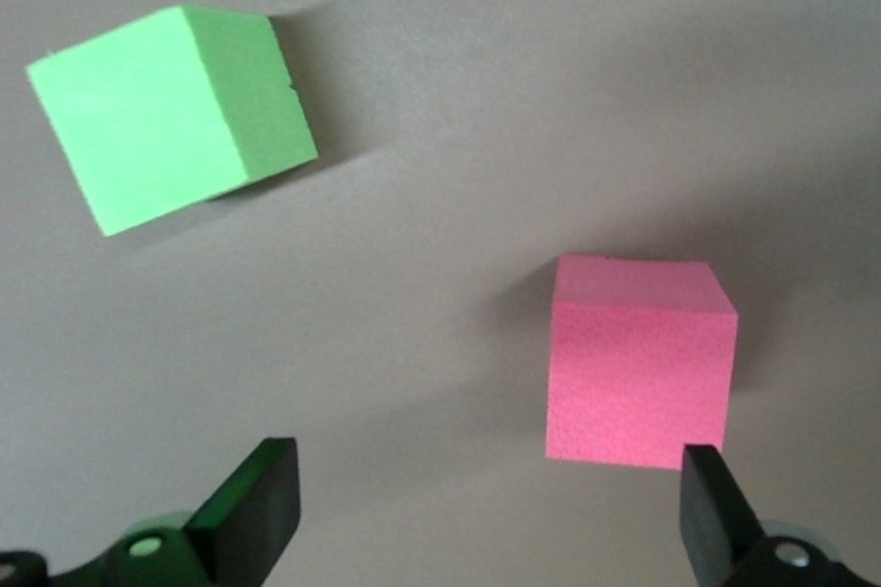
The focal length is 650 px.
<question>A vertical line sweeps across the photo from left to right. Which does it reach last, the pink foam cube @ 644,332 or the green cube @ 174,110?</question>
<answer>The pink foam cube</answer>
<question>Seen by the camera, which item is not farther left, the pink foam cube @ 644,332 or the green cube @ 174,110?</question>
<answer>The pink foam cube</answer>
